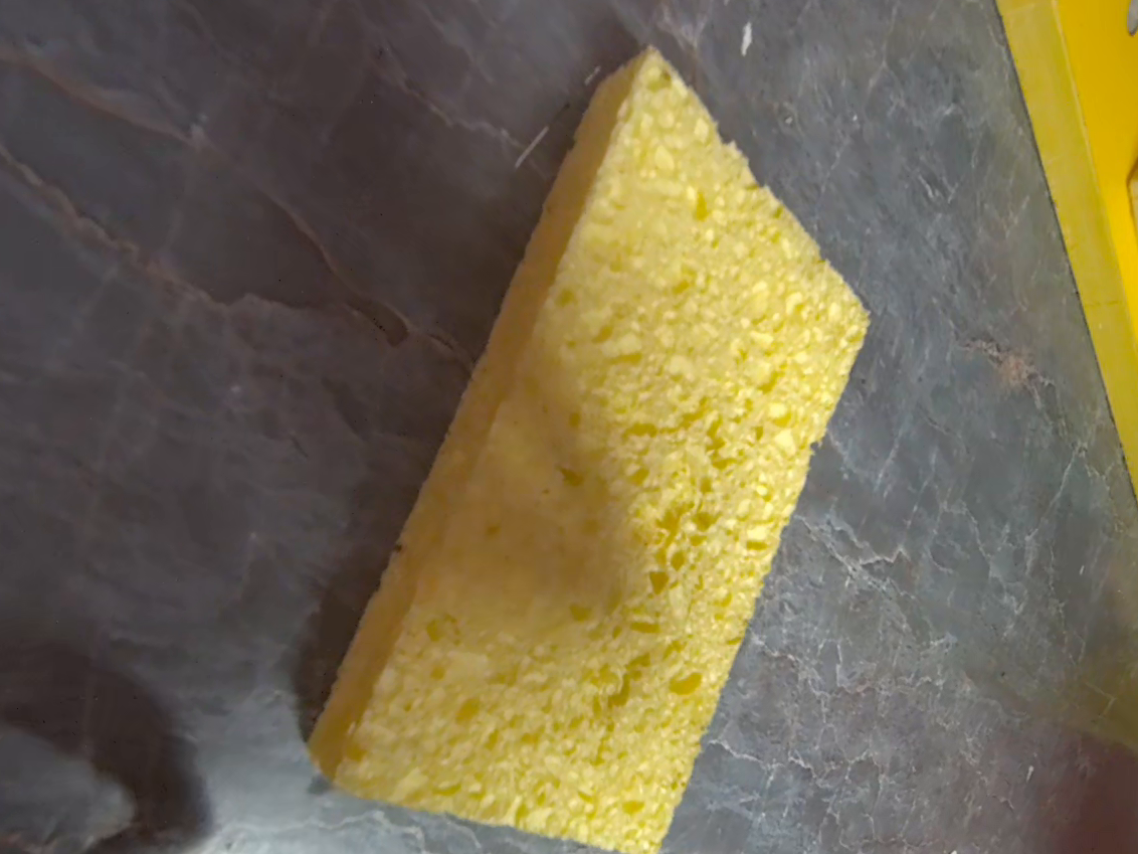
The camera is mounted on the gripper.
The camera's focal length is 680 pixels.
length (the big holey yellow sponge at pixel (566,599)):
11.8 centimeters
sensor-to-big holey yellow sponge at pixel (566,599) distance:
11.8 centimeters
